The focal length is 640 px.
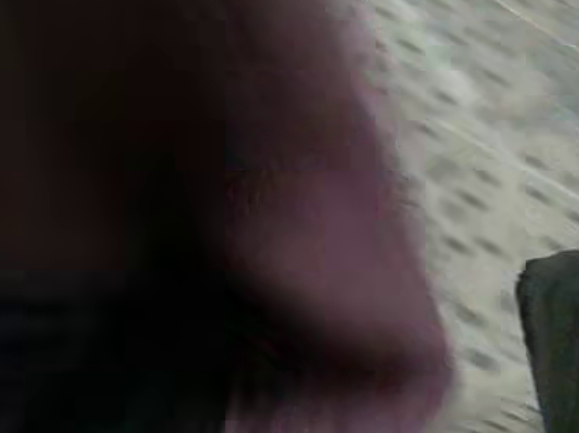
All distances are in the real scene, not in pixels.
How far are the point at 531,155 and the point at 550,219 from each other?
0.029 m

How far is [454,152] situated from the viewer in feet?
0.705

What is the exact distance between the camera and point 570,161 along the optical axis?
24.3 centimetres

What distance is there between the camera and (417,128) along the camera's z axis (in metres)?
0.212

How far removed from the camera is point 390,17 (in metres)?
0.248

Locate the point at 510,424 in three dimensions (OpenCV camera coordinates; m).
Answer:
(0.055, 0.052, 0.154)

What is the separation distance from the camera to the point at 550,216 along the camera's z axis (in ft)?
0.715

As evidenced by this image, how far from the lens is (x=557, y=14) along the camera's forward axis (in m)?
0.315

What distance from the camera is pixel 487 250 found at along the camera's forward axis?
0.192m

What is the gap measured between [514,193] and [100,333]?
177 mm

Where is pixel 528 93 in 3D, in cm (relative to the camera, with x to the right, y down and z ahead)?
(9.8, -5.1, 25.9)

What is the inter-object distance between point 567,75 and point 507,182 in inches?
3.73

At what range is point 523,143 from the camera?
9.31 inches

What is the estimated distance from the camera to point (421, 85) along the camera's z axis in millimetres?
230

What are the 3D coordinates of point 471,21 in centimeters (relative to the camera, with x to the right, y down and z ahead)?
(7.9, -8.4, 27.4)

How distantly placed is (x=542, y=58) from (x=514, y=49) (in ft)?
0.052
